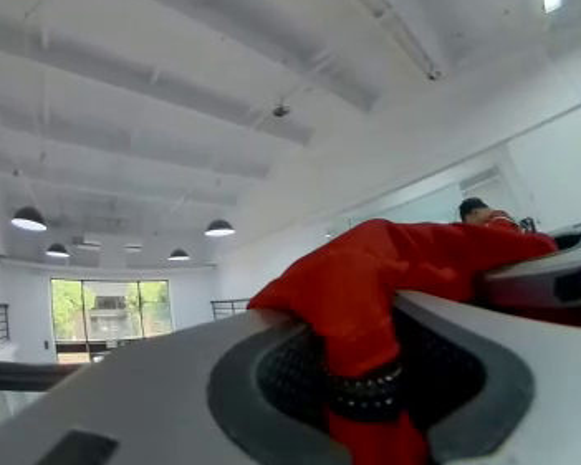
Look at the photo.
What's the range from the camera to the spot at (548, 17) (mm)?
About 1144 millimeters.
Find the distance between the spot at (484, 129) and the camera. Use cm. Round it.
Depth: 222 centimeters.
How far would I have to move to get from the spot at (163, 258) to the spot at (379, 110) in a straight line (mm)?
It's about 6575 millimeters.
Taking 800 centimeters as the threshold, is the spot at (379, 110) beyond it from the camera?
no
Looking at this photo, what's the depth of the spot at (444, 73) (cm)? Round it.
Looks like 244 centimeters.
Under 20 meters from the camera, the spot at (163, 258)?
yes
